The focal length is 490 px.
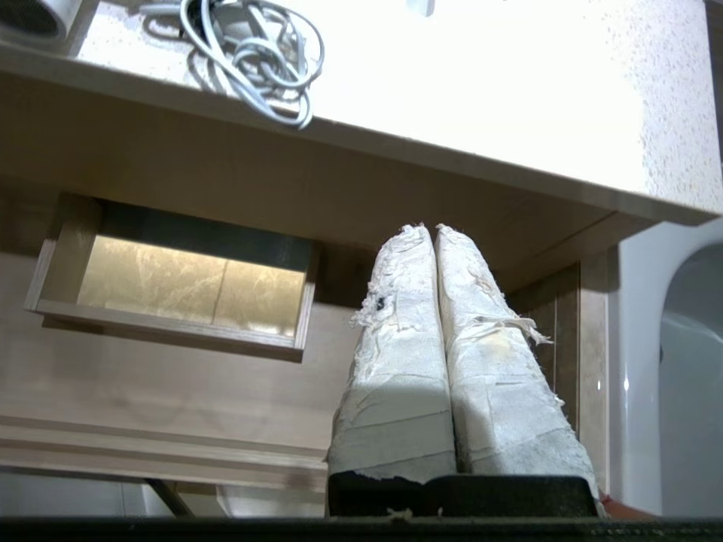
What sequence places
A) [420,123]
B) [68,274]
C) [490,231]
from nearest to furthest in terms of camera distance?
[420,123] < [490,231] < [68,274]

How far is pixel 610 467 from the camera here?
2.014 feet

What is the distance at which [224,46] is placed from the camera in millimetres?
398

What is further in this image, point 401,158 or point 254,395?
point 254,395

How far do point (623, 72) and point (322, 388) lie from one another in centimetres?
69.4

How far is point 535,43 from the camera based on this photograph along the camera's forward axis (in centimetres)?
49.0

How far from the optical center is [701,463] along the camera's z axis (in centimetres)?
105.4

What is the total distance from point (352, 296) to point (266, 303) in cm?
16.8

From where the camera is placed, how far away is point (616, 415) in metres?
0.630

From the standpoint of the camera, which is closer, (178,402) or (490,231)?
(490,231)

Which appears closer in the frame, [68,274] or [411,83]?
[411,83]

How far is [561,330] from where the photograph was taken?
724mm

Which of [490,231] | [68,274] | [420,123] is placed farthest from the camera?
[68,274]

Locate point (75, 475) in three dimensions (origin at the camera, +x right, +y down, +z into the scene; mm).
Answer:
(-457, 328, 802)

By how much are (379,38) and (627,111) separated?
0.266m

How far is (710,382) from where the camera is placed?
110.8 centimetres

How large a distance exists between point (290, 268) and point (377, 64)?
0.599 meters

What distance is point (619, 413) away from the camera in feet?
2.066

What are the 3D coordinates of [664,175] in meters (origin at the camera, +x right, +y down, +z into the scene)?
(0.308, -0.098, 0.475)

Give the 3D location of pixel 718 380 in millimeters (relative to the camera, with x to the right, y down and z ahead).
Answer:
(860, 264, 1113)

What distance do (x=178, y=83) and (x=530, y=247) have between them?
485 millimetres

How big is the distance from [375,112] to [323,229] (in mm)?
283

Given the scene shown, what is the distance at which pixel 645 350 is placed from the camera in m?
0.658
